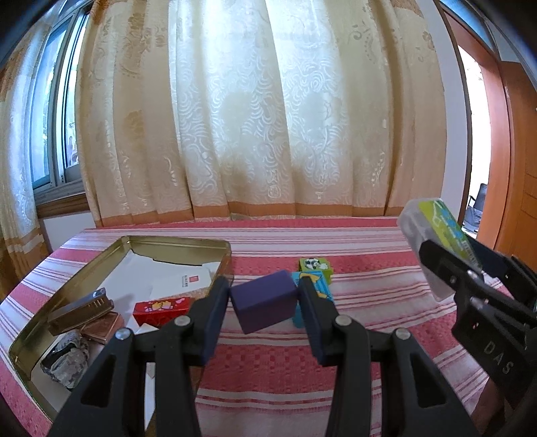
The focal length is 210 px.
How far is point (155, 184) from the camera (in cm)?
43.9
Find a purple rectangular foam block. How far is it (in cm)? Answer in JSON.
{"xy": [265, 301], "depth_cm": 10.8}
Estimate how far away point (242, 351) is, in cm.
17.3
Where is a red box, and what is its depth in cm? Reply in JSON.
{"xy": [155, 313], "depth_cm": 16.8}
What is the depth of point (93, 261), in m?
0.218
